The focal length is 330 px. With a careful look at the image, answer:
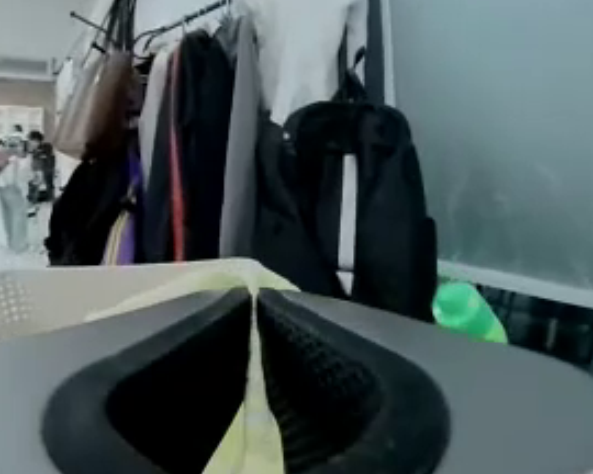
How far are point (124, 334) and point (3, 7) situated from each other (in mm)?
4440

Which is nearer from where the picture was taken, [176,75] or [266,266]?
[266,266]

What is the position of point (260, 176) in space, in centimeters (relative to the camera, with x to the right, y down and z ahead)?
(-7.8, -12.8, 71.8)

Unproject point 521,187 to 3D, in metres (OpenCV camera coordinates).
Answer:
(0.649, -0.102, 0.885)

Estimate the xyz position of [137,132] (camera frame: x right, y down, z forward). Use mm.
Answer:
(-463, -282, 864)

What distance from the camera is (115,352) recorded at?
0.233ft

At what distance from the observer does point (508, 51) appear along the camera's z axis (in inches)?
30.85

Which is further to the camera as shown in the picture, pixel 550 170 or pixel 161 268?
pixel 550 170

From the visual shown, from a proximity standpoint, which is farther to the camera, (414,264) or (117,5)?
(117,5)

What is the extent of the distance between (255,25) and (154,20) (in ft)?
3.722

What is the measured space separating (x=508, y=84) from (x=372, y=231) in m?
0.690

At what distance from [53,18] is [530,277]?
469.3 cm

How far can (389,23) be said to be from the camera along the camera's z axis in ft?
3.241

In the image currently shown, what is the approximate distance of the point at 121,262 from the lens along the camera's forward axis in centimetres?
85.8

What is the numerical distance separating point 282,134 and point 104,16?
790mm

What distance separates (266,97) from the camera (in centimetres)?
73.0

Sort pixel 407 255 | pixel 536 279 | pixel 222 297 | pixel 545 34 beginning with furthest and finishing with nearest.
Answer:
pixel 536 279 > pixel 545 34 > pixel 407 255 > pixel 222 297

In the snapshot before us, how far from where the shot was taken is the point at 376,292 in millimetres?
537

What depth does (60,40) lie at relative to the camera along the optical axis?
336.3 cm

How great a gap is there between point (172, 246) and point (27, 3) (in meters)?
3.673

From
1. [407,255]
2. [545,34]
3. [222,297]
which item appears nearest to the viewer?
[222,297]

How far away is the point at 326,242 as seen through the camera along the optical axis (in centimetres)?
59.6

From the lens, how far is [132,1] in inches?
30.43
